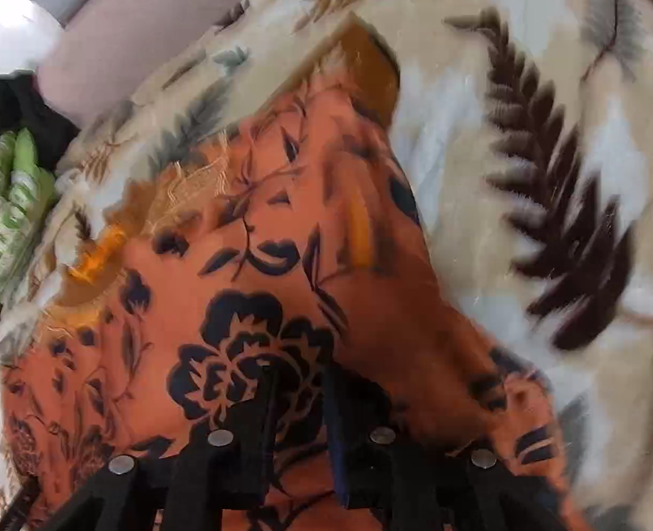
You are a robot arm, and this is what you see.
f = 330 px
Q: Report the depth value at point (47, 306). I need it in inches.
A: 9.4 in
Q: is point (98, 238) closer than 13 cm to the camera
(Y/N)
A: N
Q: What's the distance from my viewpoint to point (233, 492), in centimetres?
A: 6.0 cm
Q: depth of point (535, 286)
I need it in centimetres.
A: 10.5 cm
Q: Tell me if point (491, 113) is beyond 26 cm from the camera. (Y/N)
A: N
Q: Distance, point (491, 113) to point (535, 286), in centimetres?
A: 8.9 cm
